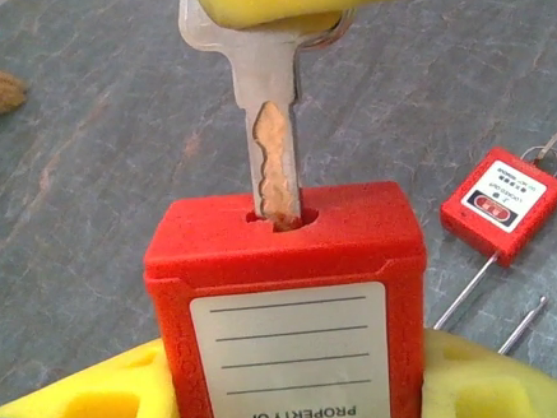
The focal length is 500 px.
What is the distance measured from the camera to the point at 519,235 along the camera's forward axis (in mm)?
220

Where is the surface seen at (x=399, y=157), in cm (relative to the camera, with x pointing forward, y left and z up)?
(28.2, -6.9, 3.0)

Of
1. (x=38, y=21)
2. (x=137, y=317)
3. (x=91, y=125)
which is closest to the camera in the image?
(x=137, y=317)

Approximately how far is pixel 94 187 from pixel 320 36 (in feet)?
1.003

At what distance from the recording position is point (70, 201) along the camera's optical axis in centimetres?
34.4

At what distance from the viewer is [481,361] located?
0.253ft

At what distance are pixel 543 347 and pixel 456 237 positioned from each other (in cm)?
6.2

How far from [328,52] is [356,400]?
0.303 meters

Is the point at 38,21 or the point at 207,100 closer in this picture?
the point at 207,100

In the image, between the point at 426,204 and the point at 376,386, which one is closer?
the point at 376,386

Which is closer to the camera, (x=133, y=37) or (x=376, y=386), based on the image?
(x=376, y=386)

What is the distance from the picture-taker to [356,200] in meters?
0.073

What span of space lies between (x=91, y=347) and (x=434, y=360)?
0.807 ft

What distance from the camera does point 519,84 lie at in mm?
281

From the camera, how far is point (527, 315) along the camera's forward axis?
0.221 meters

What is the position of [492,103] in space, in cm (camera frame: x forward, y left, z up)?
(28.1, -12.4, 6.1)

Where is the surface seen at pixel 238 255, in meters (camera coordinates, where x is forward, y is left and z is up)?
(0.064, 0.005, -0.006)

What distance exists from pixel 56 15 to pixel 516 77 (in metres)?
0.417

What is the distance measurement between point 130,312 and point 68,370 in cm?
4.3

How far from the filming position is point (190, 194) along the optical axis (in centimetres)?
31.5

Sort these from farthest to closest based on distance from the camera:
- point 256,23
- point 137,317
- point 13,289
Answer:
point 13,289, point 137,317, point 256,23

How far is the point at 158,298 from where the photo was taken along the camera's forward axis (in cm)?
6.6

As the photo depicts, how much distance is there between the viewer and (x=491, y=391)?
0.069 metres
